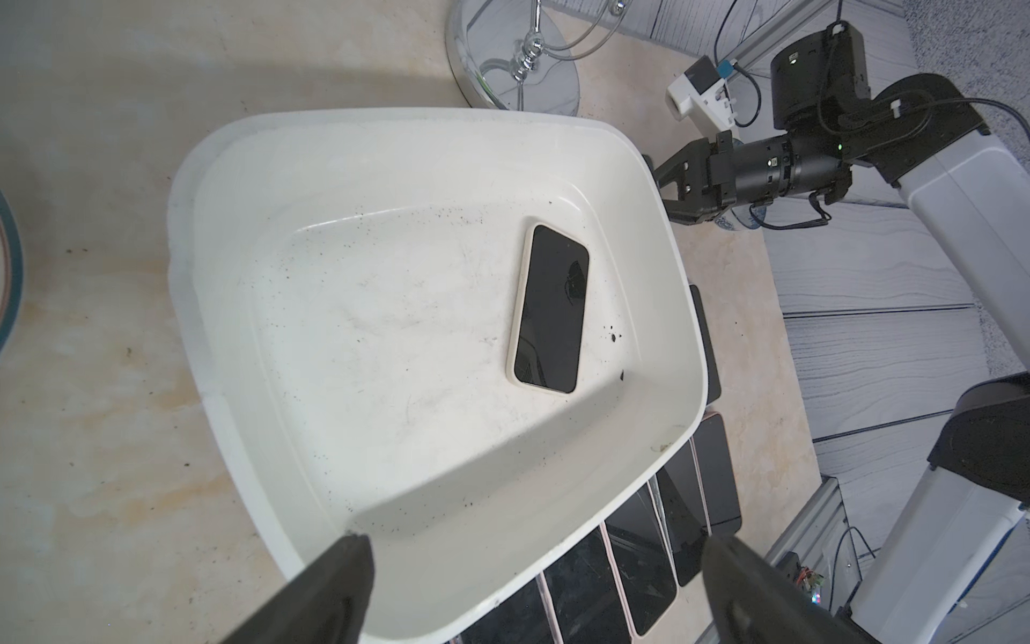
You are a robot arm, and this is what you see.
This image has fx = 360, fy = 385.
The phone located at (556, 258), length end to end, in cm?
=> 14.2
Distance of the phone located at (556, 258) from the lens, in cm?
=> 34.8
